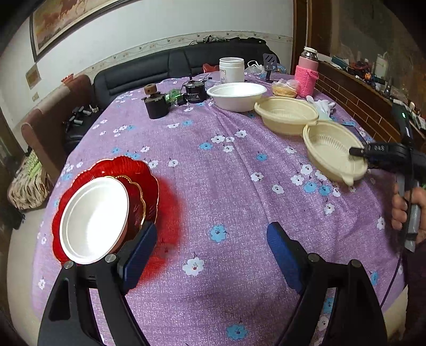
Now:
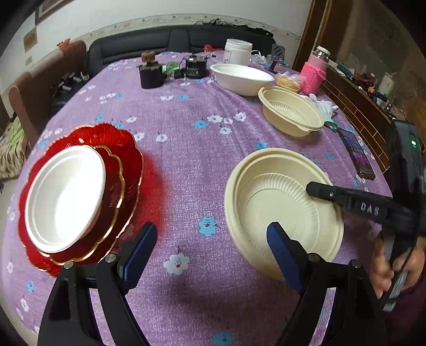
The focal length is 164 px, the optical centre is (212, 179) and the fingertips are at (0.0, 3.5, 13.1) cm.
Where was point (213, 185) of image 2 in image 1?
[221, 198]
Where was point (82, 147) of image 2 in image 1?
[105, 178]
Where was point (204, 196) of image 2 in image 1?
[214, 208]
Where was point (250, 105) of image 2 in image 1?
[250, 120]
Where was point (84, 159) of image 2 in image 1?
[109, 187]
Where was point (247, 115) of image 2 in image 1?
[247, 131]
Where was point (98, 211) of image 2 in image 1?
[124, 229]
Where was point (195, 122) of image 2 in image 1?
[201, 145]
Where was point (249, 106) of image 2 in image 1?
[249, 121]
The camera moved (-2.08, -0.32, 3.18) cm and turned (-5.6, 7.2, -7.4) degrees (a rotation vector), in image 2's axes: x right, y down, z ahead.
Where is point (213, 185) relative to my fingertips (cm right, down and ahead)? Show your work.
Same point in image 1: (221, 198)
Lens distortion: small
Without the rotation = (221, 198) rotated by (5.6, -7.2, 7.4) degrees = (199, 182)
Parallax in x = 199 - 213 = -14 px
Pixels from centre = 199 - 212 = -13 px
Depth = (focal length * move right - pixels from centre * move ahead) / parallax = (164 * (-2.08) - (-13) * 3.18) / (-14) = (-341.12 - (-41.34)) / (-14) = -299.78 / (-14) = 21.4 cm
Right of the camera = (x - centre x) * depth / focal length = (213 - 212) * 21.4 / 164 = 0.1 cm
Down from the camera = (y - centre y) * depth / focal length = (185 - 179) * 21.4 / 164 = 0.8 cm
From the fingertips = (right, down, depth) - fingertips = (0.1, 0.8, 21.4) - (0.0, 3.5, 13.1) = (0.1, -2.7, 8.3) cm
Between the fingers? no
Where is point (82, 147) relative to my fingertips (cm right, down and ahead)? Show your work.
Same point in image 1: (105, 178)
Lens distortion: too large to triangulate
Estimated depth: about 15.2 cm
Right of the camera: about -16.0 cm
Down from the camera: about -3.9 cm
From the fingertips = (right, down, depth) - fingertips = (-16.0, -3.9, 15.2) - (0.0, 3.5, 13.1) = (-16.0, -7.4, 2.1) cm
Between the fingers? no
